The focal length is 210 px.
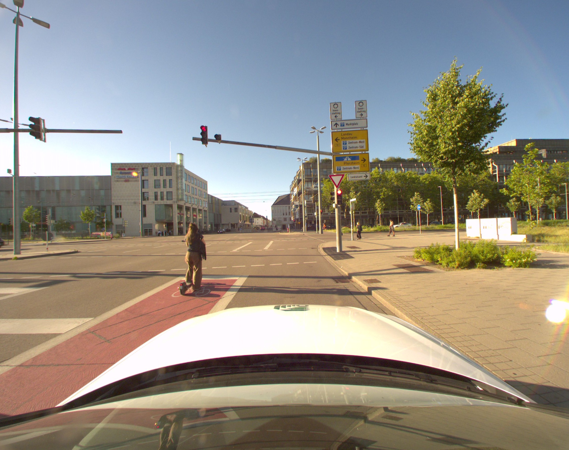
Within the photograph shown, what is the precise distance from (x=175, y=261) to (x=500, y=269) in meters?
11.2

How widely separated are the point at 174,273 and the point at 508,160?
101 meters

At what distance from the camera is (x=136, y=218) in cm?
6065

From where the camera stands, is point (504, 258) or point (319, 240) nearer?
point (504, 258)

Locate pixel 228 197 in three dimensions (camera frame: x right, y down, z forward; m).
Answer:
(-10.38, -4.50, 36.64)

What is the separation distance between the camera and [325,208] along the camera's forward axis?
70.6 meters

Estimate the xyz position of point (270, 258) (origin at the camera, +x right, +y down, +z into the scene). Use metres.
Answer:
(-0.81, 1.55, 9.54)

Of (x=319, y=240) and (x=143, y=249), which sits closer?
(x=143, y=249)

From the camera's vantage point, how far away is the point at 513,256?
19.2 ft

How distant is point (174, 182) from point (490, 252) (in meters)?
69.0

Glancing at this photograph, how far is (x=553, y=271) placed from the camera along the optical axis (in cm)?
523

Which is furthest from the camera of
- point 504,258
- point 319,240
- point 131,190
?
point 131,190

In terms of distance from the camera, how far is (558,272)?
5049 millimetres

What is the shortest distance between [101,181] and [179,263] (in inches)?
2839

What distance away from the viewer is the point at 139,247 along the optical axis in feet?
54.0

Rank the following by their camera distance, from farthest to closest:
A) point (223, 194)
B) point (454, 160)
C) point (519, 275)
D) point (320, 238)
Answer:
point (223, 194) > point (320, 238) > point (454, 160) > point (519, 275)

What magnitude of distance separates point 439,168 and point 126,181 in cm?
7428

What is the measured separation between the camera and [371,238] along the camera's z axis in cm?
2027

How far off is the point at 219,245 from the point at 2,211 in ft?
274

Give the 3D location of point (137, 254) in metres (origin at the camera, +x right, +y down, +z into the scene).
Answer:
(-8.42, 1.71, 11.89)

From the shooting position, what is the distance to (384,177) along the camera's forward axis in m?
57.1

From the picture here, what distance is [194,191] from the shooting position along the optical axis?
7533 centimetres

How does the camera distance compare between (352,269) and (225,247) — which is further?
(225,247)
